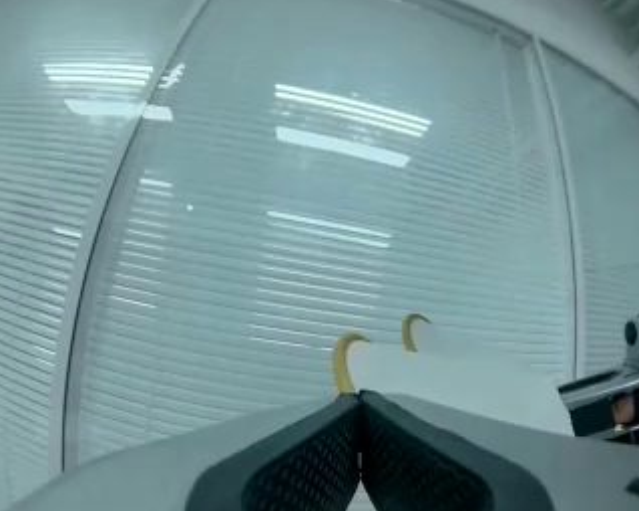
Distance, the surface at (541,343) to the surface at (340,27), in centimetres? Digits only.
91.1
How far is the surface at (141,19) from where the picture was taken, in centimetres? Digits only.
62.5
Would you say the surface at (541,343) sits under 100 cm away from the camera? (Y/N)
Y
